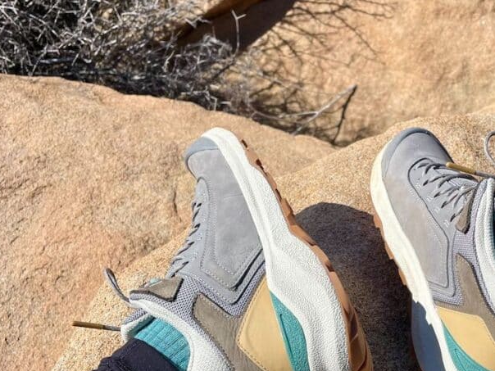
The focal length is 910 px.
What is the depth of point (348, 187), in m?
1.072
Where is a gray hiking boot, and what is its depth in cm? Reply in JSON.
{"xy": [249, 294], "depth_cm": 85.0}
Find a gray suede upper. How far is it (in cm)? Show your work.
Location: (219, 233)
Edges: (204, 137), (233, 314)
Apparent size = √((233 − 204)² + (314 − 137)²) = 179 px
Actual size ≈ 17.4 cm
Distance = focal length × actual size / apparent size = 910 × 17.4 / 179 = 88.5 cm
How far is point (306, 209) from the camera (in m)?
1.053
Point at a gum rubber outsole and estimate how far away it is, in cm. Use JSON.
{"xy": [347, 308], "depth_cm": 82.6}
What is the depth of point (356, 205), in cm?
105.4
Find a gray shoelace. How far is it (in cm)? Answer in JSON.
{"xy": [466, 177], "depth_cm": 99.9}
